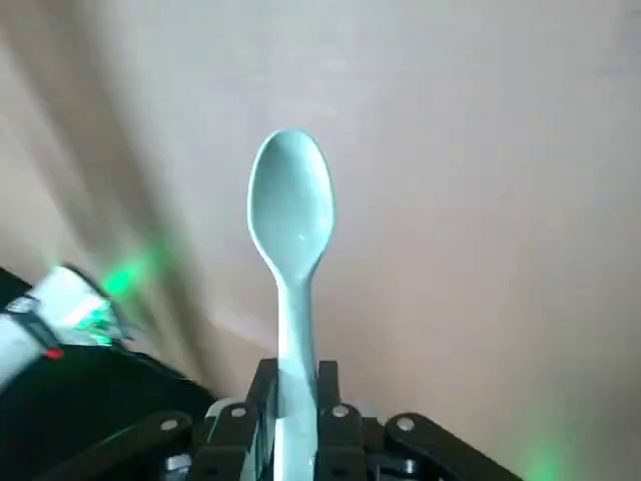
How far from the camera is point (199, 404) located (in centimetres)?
90.7

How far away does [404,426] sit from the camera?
10.0 cm

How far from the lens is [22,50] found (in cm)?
46.2

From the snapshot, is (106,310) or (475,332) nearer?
(475,332)

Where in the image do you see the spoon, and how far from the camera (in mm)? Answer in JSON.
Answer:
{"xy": [292, 215], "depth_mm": 150}

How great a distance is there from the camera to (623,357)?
0.298 meters

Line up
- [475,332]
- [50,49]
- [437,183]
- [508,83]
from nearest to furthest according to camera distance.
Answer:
1. [508,83]
2. [437,183]
3. [475,332]
4. [50,49]

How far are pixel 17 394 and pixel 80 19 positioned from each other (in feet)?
2.596

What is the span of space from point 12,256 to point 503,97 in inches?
51.09

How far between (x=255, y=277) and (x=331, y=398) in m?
0.388

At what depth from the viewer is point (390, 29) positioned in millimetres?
244

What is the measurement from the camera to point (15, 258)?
1073 mm

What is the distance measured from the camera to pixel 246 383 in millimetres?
735

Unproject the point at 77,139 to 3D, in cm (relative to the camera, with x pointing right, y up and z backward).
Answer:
(-33.0, 13.9, -52.0)

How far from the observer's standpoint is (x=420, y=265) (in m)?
0.346

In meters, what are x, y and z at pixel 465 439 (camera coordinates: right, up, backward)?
(0.176, -0.242, -0.473)

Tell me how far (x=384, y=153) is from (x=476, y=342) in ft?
0.664

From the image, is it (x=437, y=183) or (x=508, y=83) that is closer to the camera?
(x=508, y=83)
